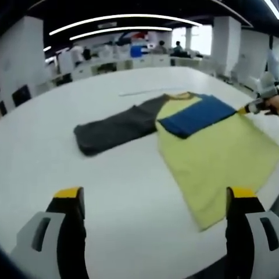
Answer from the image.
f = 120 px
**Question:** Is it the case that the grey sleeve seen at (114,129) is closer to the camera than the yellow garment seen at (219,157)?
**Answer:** No

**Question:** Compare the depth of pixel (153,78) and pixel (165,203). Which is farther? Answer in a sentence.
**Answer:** In this photo, of pixel (153,78) and pixel (165,203), the more distant one is pixel (153,78).

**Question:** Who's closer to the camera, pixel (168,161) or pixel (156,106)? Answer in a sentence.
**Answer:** Measured from the camera, the closer of pixel (168,161) and pixel (156,106) is pixel (168,161).

